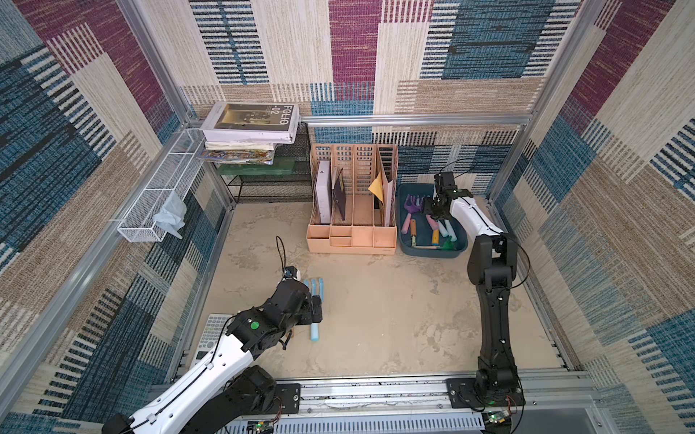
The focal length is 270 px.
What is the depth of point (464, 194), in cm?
80.8
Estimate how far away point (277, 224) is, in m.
1.16
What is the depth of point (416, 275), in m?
1.01
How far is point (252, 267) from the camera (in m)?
1.02
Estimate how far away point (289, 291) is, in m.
0.57
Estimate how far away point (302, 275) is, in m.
1.00
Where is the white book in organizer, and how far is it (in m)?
(324, 185), 0.984 m
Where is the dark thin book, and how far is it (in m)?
(340, 190), 1.141 m
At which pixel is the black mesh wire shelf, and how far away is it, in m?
(289, 174), 0.963 m
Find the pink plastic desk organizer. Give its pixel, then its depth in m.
(354, 186), 1.198 m
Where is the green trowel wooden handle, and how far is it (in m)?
(412, 223), 1.119 m
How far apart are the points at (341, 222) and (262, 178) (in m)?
0.39
